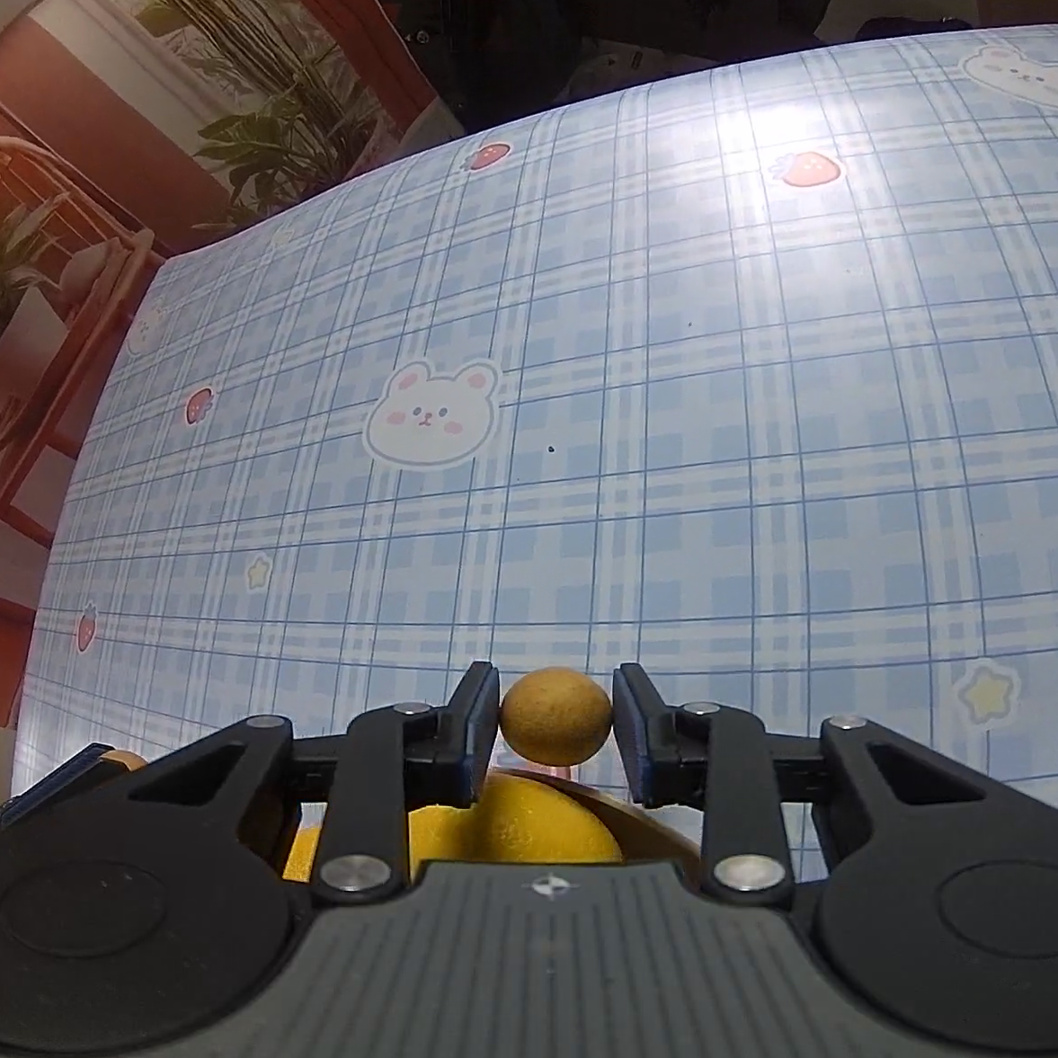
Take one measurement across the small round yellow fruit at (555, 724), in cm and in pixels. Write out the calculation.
Actual size ≈ 2.0 cm
Edge pixels: (551, 766), (561, 668)
Apparent size = √((561 - 551)² + (766 - 668)²) = 99 px
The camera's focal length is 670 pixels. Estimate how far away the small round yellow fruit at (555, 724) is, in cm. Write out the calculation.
Distance = focal length × actual size / apparent size = 670 × 2.0 / 99 = 13.5 cm
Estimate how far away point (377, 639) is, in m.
0.25
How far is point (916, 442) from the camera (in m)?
0.19
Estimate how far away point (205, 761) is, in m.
0.07
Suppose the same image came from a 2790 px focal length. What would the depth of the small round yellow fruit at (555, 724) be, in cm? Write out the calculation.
Distance = focal length × actual size / apparent size = 2790 × 2.0 / 99 = 56.4 cm
